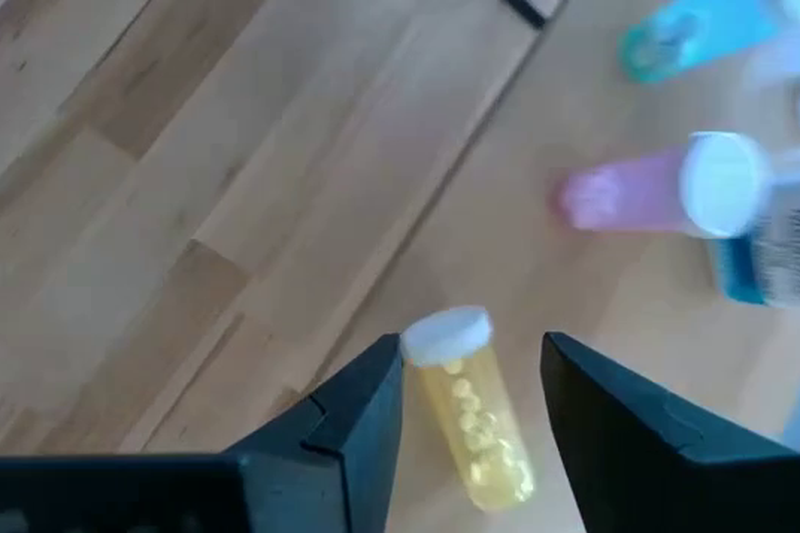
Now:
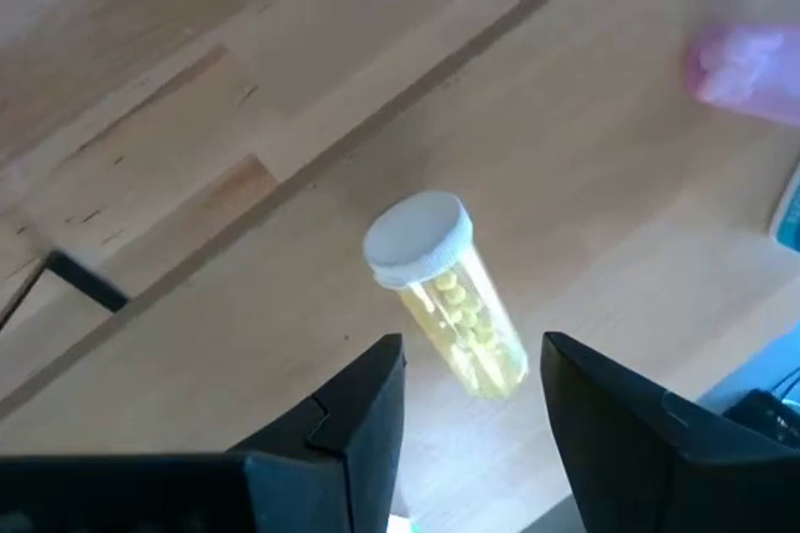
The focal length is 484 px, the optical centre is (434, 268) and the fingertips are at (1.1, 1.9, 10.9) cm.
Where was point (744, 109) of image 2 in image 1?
[616, 228]
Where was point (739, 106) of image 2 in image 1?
[612, 226]
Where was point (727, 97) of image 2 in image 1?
[599, 221]
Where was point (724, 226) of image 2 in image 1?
[673, 305]
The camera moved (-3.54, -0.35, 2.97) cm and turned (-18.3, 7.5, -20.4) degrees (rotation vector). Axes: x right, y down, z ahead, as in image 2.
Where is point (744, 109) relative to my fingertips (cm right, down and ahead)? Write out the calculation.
Same point in image 1: (616, 228)
Lens distortion: small
Corrected for the turn = (616, 228) rotated by (18.3, -7.5, 20.4) degrees = (586, 130)
Parallax in x = 586 − 744 = -158 px
Pixels from centre = 586 − 434 = 152 px
Depth = (focal length × move right − pixels from centre × move ahead) / parallax = (484 × (-3.54) − 152 × 2.97) / (-158) = (-1713.36 − 451.44) / (-158) = -2164.8 / (-158) = 13.7 cm
Right of the camera ≈ 8.9 cm
Down from the camera ≈ -4.6 cm
From the fingertips = (right, down, depth) − fingertips = (8.9, -4.6, 13.7) − (1.1, 1.9, 10.9) = (7.8, -6.5, 2.8) cm
If I closed now, would that point be between the fingertips? no
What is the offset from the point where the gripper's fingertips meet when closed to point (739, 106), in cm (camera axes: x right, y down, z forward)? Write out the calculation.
Same point in image 1: (612, 226)
Lens distortion: small
Corrected for the turn = (612, 226) rotated by (18.3, -7.5, 20.4) degrees = (583, 126)
Parallax in x = 583 − 739 = -156 px
Pixels from centre = 583 − 434 = 149 px
Depth = (focal length × move right − pixels from centre × move ahead) / parallax = (484 × (-3.54) − 149 × 2.97) / (-156) = (-1713.36 − 442.53) / (-156) = -2155.89 / (-156) = 13.8 cm
Right of the camera = (x − centre x) × depth / focal length = (739 − 434) × 13.8 / 484 = 8.7 cm
Down from the camera = (y − centre y) × depth / focal length = (106 − 268) × 13.8 / 484 = -4.6 cm
From the fingertips = (right, down, depth) − fingertips = (8.7, -4.6, 13.8) − (1.1, 1.9, 10.9) = (7.6, -6.5, 2.9) cm
If I closed now, would that point be between the fingertips? no
